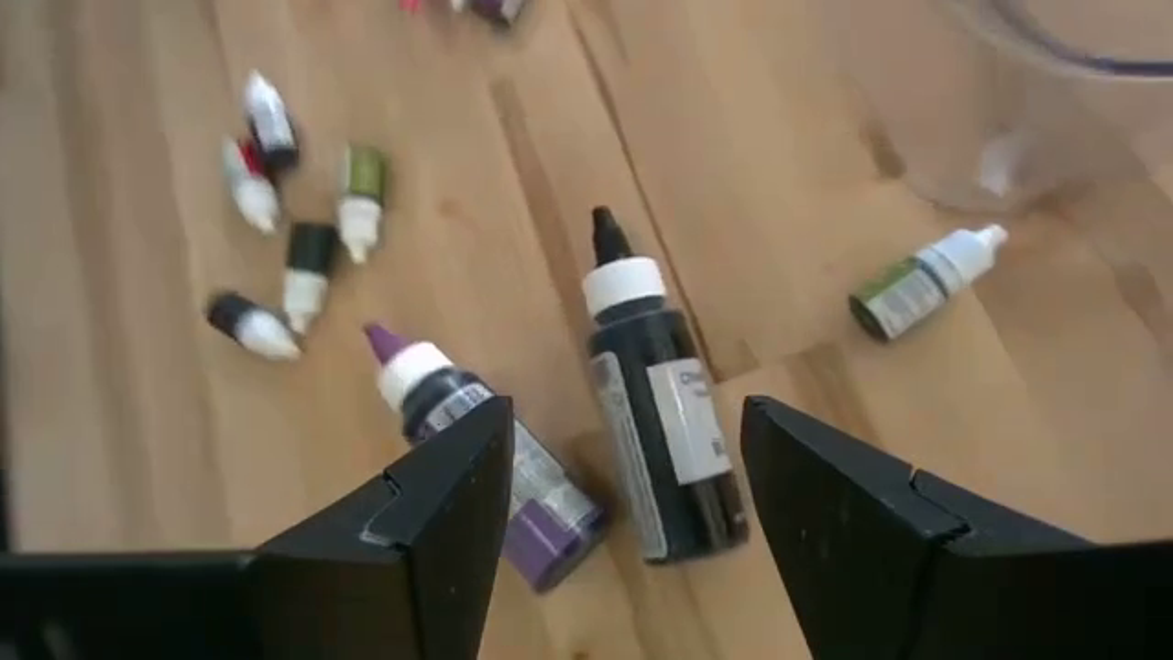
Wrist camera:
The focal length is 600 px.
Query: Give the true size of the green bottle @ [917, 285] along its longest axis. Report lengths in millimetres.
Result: It measures roughly 50 mm.
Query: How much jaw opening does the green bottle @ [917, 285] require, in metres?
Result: I'd estimate 0.017 m.
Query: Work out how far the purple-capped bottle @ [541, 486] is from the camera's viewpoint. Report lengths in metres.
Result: 0.204 m, roughly.
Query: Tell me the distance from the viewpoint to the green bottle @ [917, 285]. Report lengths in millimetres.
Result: I'd say 180 mm.
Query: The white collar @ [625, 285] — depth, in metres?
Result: 0.196 m from the camera.
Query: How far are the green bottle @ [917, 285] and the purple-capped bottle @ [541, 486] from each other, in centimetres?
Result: About 13.6 cm.
